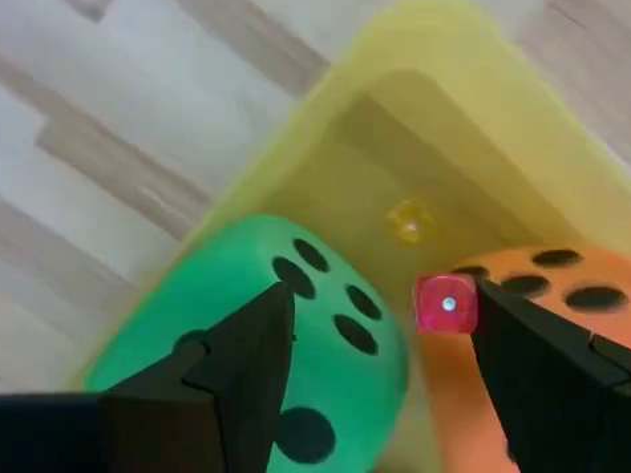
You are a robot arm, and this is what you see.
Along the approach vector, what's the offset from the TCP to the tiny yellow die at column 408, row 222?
7.6 centimetres.

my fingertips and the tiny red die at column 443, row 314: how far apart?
1.3 centimetres.

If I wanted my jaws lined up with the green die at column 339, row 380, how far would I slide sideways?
1.4 centimetres to the left.

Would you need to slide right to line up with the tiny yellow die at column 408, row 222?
Yes.

